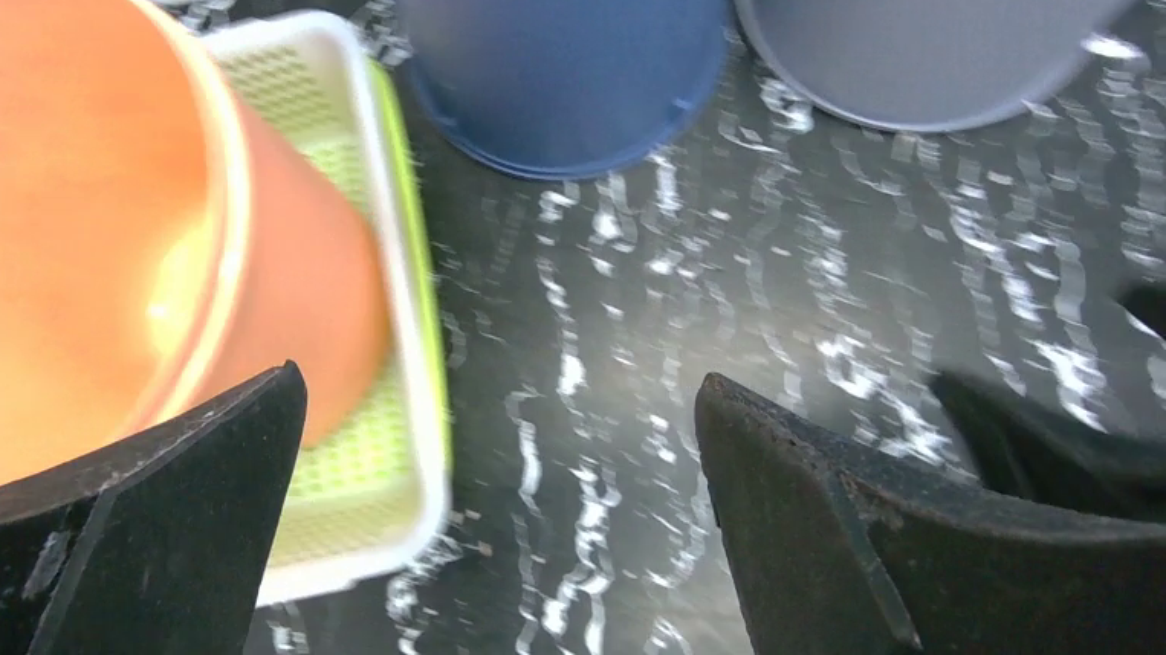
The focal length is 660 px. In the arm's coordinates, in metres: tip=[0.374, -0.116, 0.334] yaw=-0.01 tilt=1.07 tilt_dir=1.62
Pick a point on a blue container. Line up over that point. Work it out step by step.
Blue container: pixel (564, 14)
Going straight down, the gripper lands at: (562, 411)
Offset right in the picture ≈ 0.012 m
Offset up in the picture ≈ 0.183 m
Picture right, in the arm's axes = (cos(yaw), sin(yaw)) = (cos(-0.01), sin(-0.01)) = (1.000, -0.010)
Picture up, in the arm's axes = (-sin(yaw), cos(yaw)) = (0.010, 1.000)
Move = offset right × picture right + offset up × picture up = 0.012 × (1.000, -0.010) + 0.183 × (0.010, 1.000) = (0.014, 0.183) m
Target = tip + move = (0.374, -0.116) + (0.014, 0.183) = (0.388, 0.067) m
Length of the move = √(0.014² + 0.183²) = 0.184 m
Lined up before the move (within 0.02 m)? 0.184 ≥ 0.02, so no
